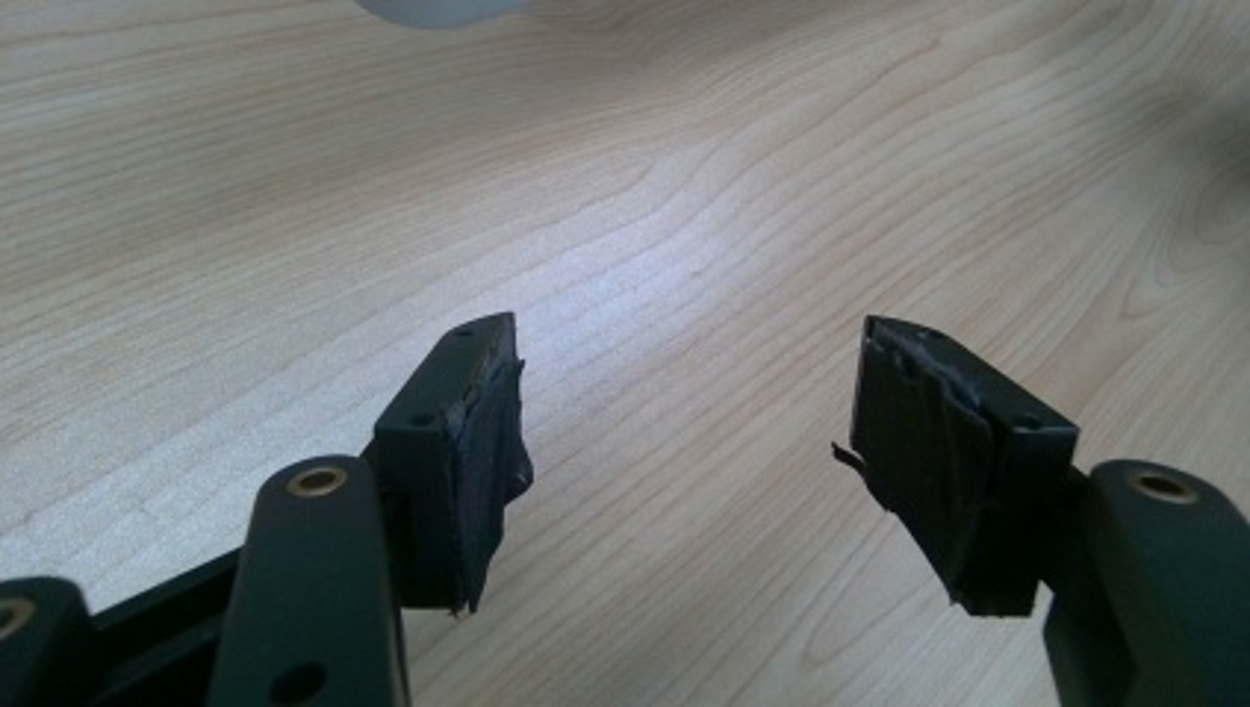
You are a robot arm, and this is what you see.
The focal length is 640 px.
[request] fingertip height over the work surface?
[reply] The drop is 0.050 meters.
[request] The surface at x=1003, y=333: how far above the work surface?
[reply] It's 0.000 meters up.
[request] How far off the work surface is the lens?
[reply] The camera is at 0.146 meters.
